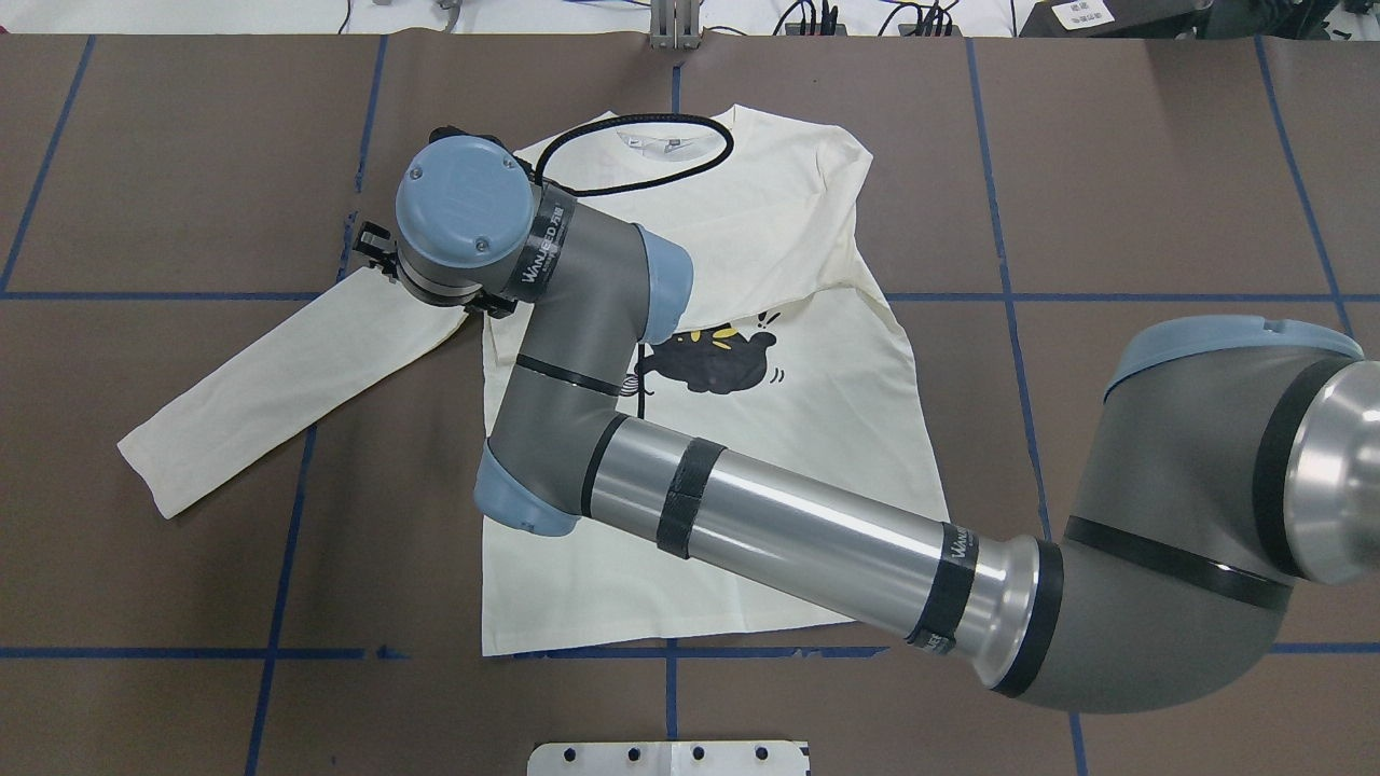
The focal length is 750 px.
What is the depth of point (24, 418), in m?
0.828
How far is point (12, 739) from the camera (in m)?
0.714
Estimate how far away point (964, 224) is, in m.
0.941
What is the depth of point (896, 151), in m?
0.978
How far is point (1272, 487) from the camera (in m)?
0.364
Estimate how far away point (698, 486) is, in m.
0.468
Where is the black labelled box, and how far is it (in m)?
(1052, 18), 1.113 m
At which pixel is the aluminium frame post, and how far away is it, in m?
(673, 24), 0.991 m
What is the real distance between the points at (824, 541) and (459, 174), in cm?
30.3
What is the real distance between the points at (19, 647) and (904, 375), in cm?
95.6
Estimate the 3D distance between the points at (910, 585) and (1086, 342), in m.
0.587
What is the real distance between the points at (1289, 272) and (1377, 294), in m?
0.099
